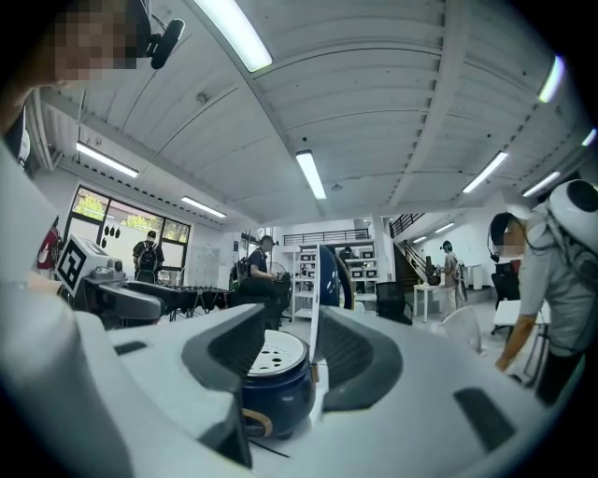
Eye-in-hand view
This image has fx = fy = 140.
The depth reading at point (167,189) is 2.52 meters.
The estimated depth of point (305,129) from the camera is 1.49 meters.
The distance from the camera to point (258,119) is 1.33 meters.
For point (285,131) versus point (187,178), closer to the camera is point (285,131).
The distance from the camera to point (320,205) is 3.47 meters.
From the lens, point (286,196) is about 3.10 meters away.
